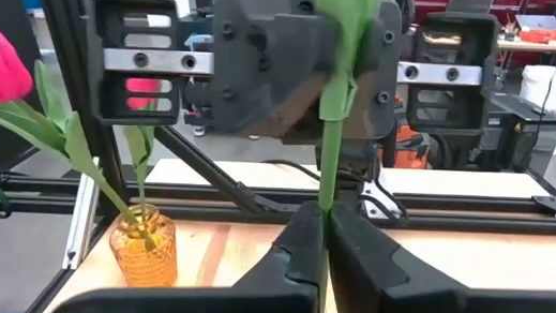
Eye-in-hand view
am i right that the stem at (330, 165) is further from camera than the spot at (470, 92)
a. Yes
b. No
b
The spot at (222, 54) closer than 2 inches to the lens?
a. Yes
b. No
b
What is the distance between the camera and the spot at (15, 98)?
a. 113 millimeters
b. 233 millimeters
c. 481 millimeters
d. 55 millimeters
b
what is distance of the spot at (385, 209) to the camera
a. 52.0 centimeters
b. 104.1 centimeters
a
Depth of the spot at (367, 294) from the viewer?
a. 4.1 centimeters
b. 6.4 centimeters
b
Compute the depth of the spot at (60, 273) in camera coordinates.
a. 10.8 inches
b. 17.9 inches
b
